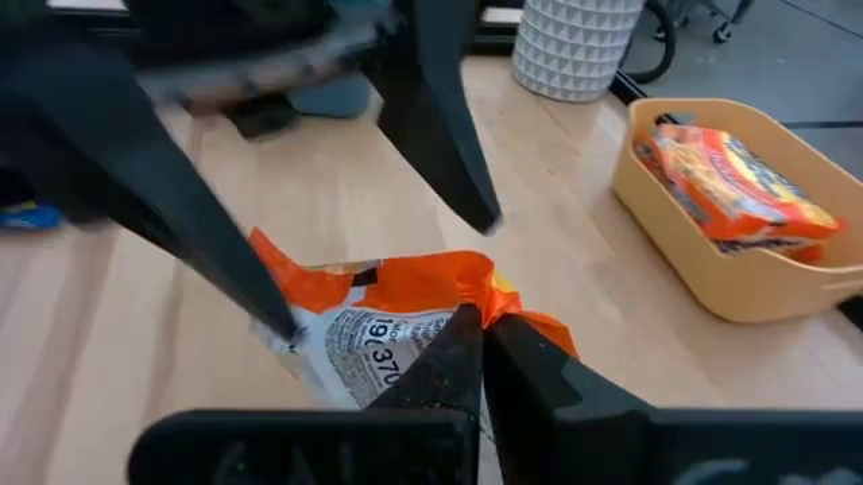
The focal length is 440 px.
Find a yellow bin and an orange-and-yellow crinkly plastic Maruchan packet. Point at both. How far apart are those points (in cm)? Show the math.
Yellow bin: at (753, 287), depth ≈ 28.7 cm
Orange-and-yellow crinkly plastic Maruchan packet: at (750, 209), depth ≈ 30.3 cm
Difference across the image ≈ 5.4 cm
Depth difference = 30.3 - 28.7 = 1.6 cm
Total distance = √(difference across the image² + depth difference²) = √(5.4² + 1.6²) = 5.6 cm
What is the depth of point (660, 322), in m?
0.314
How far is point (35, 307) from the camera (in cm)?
25.9
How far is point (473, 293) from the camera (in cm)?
10.4
